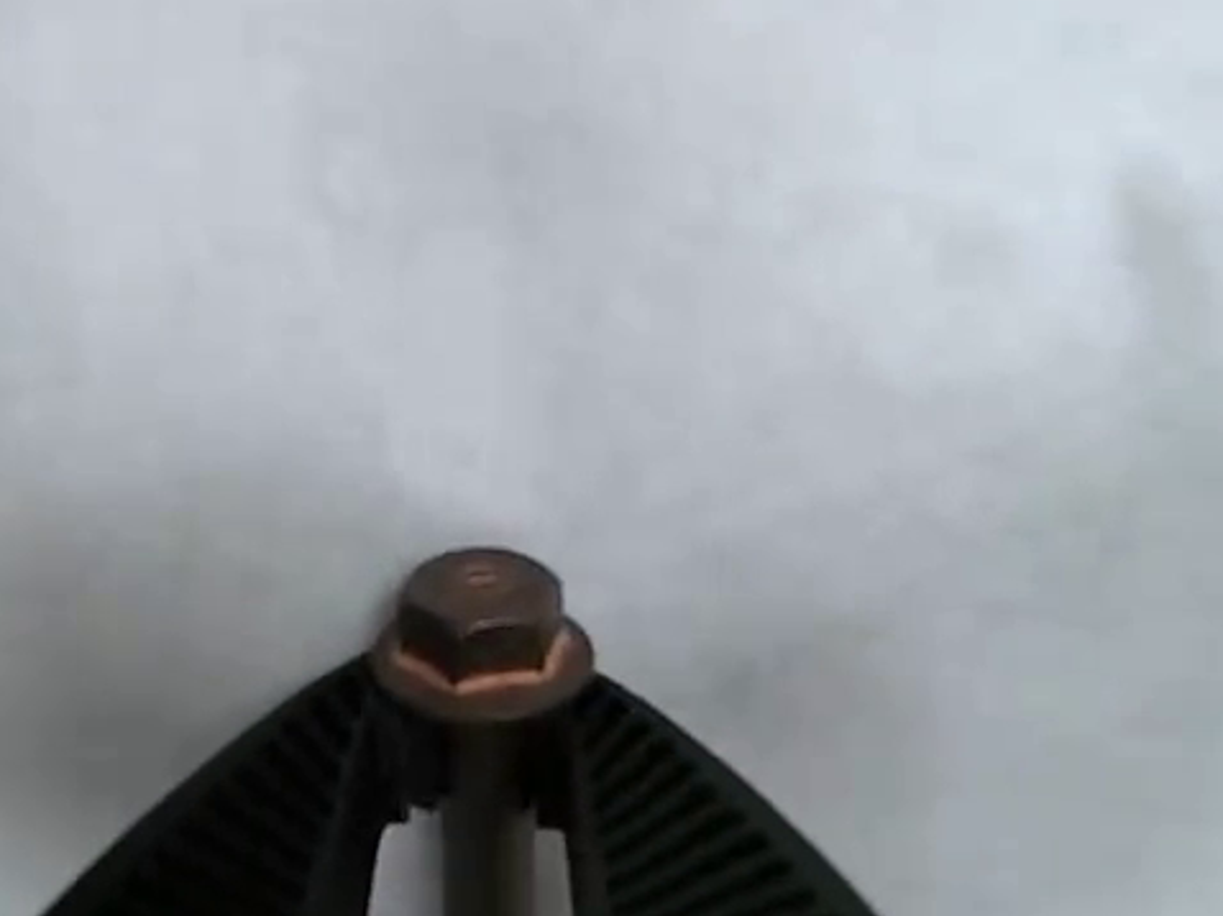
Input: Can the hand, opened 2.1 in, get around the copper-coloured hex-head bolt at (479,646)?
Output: yes
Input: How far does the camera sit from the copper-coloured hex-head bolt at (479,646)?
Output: 11.6 cm
